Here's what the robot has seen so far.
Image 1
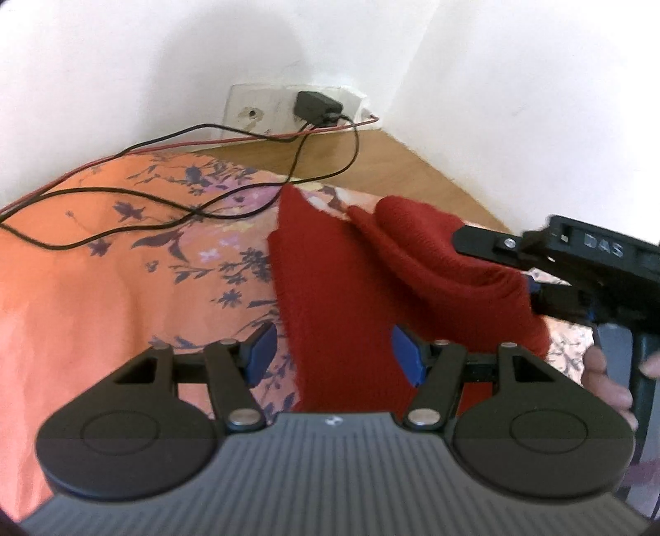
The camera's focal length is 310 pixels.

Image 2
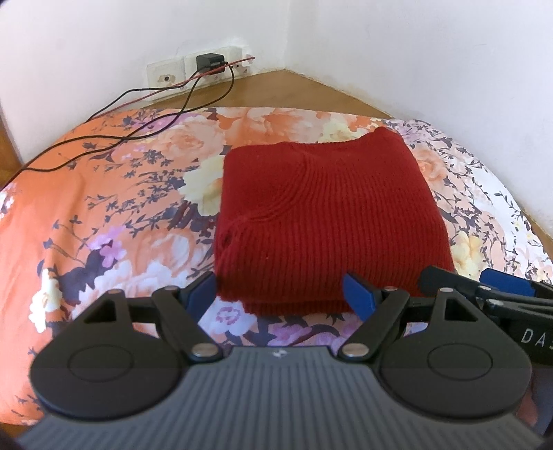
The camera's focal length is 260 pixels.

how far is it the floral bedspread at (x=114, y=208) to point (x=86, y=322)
Looks like 276 mm.
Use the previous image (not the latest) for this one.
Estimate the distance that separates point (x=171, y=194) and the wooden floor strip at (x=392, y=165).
414 mm
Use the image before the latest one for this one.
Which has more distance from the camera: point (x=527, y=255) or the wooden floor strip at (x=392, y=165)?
The wooden floor strip at (x=392, y=165), by depth.
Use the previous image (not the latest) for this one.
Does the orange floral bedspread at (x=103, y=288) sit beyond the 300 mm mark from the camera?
no
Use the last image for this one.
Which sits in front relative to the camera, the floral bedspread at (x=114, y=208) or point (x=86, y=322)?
Point (x=86, y=322).
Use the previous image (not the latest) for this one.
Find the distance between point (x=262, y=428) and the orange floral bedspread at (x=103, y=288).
My estimate is 219 mm.
